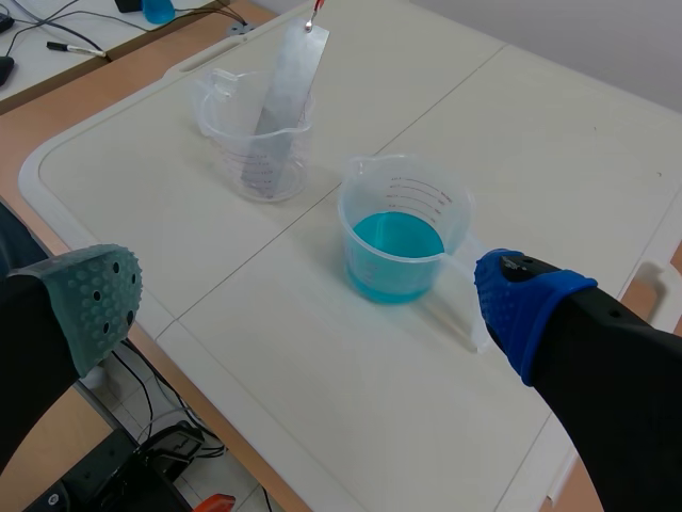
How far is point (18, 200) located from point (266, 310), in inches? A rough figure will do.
11
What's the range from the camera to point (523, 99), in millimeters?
480
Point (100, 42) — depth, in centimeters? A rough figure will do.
91
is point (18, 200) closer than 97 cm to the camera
Yes
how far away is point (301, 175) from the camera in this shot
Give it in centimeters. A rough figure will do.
39
